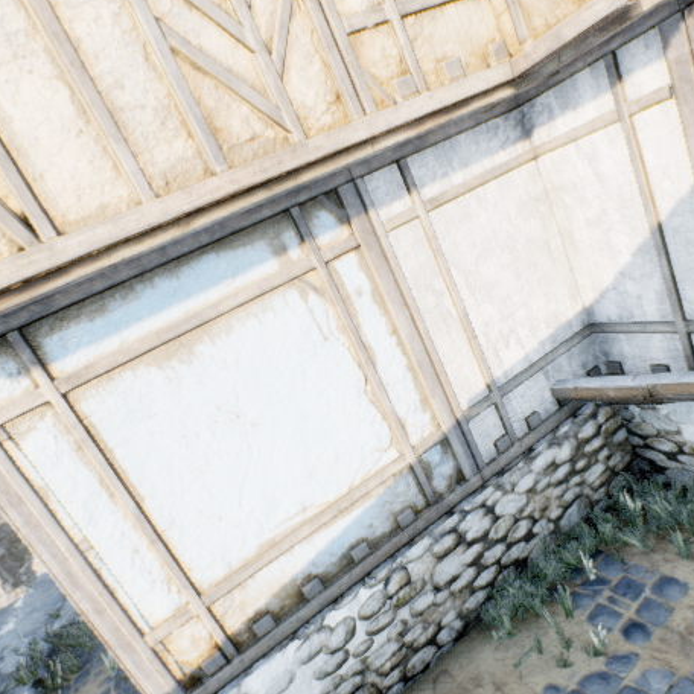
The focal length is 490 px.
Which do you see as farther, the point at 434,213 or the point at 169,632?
the point at 434,213

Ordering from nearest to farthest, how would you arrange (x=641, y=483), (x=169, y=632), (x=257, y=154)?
1. (x=257, y=154)
2. (x=169, y=632)
3. (x=641, y=483)

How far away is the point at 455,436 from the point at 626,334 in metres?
1.97

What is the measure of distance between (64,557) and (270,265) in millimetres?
2383

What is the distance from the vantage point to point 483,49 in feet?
11.9

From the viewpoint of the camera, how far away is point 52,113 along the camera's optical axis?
8.48ft

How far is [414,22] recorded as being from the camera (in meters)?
3.39

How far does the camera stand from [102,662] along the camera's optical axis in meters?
6.23

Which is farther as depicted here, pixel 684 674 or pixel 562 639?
pixel 562 639

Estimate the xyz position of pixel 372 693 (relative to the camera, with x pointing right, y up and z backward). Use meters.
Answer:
(0.21, -2.83, -3.79)

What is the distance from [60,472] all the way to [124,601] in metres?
0.99

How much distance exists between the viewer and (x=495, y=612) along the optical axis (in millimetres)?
3968

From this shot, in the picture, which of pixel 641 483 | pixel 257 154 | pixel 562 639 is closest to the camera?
pixel 257 154

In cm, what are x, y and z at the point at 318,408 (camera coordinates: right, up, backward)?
(-22, -49, -379)

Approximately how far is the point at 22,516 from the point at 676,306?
200 inches

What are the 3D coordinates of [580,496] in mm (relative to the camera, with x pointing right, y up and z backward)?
(2313, -1490, -4660)

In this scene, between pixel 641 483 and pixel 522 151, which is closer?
pixel 522 151

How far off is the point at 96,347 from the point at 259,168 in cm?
154

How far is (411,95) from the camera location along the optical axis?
3.34 meters

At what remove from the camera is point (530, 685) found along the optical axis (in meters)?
3.48

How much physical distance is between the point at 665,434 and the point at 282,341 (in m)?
3.70

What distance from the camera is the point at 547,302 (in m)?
4.70

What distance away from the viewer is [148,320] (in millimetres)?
3311
